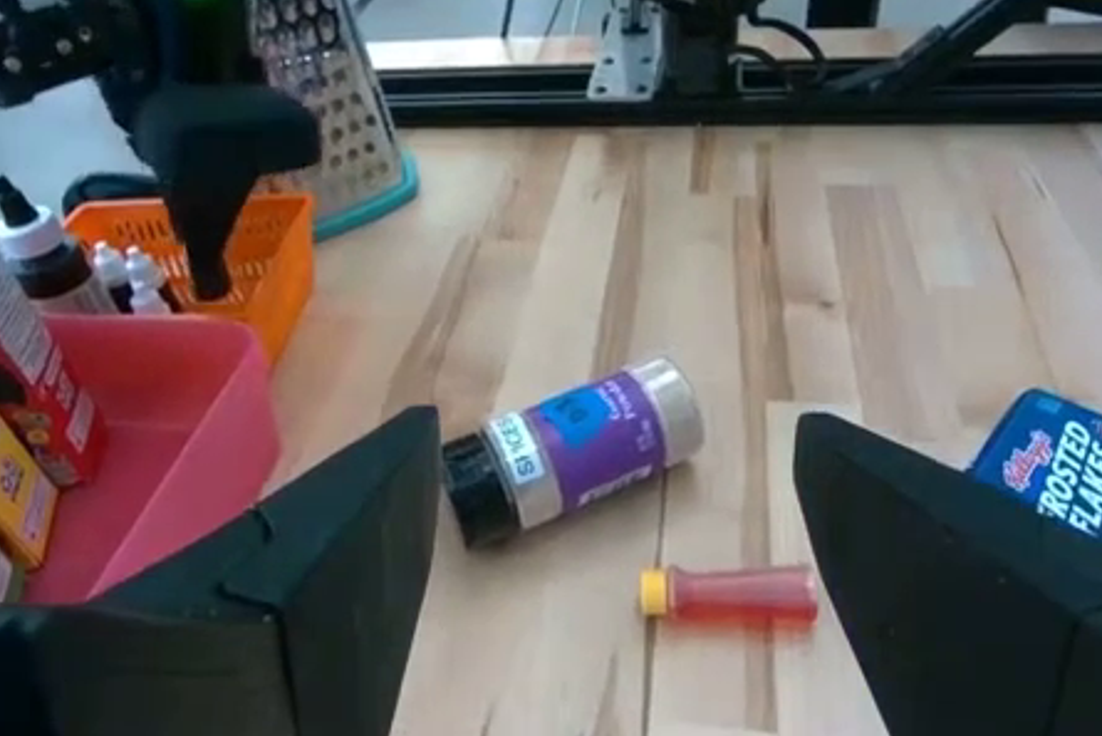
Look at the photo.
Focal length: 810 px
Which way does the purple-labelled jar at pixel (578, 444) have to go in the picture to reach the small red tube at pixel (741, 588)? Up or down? down
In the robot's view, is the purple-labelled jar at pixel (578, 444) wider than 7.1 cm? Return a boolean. False
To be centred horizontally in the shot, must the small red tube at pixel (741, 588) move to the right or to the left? left
